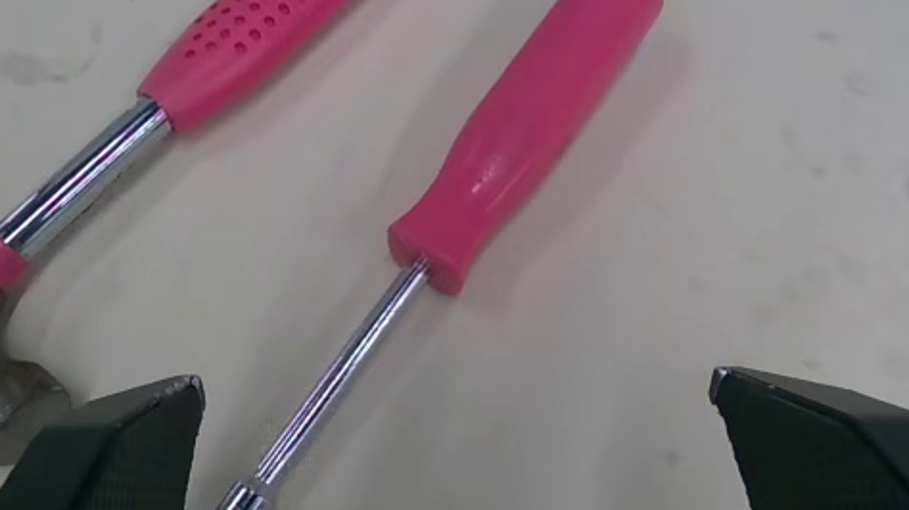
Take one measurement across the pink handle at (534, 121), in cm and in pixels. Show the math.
True size: about 1.9 cm
Endpoints: (491, 89), (566, 145)
Size in the image = sqrt((566 - 491)^2 + (145 - 89)^2) = 94 px
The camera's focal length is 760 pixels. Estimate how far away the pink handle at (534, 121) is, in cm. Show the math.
Depth = focal length * true size / size in the image = 760 * 1.9 / 94 = 15.4 cm
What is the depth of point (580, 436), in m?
0.135
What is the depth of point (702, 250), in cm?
14.7
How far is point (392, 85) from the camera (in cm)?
16.2
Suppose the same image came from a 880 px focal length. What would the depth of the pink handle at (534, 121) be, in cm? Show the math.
Depth = focal length * true size / size in the image = 880 * 1.9 / 94 = 17.8 cm
